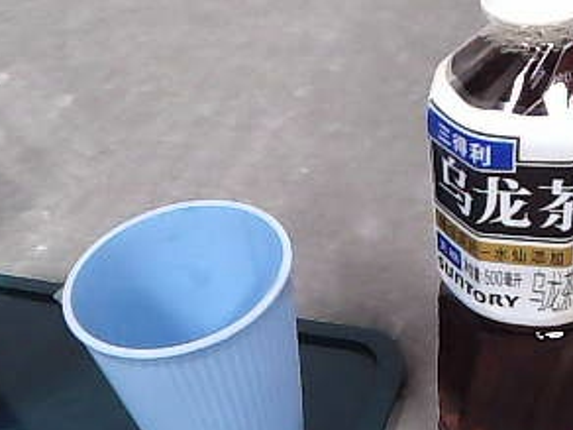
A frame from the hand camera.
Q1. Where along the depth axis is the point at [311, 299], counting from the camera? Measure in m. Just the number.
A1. 0.444

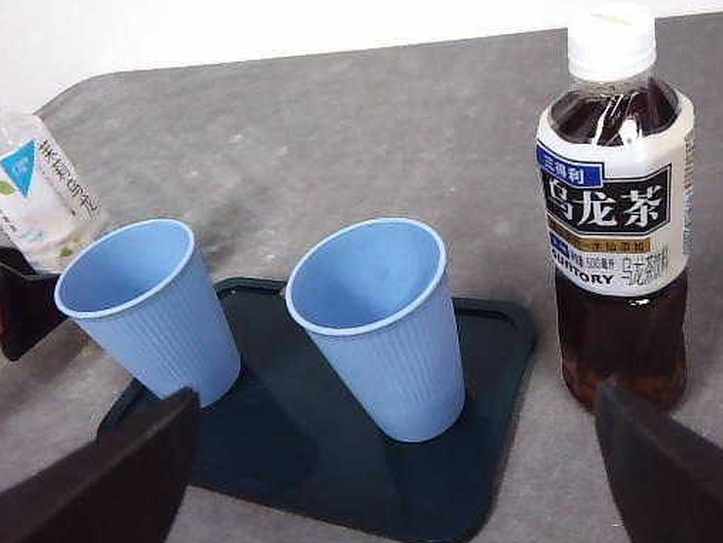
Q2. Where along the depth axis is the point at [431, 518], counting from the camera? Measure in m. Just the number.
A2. 0.324

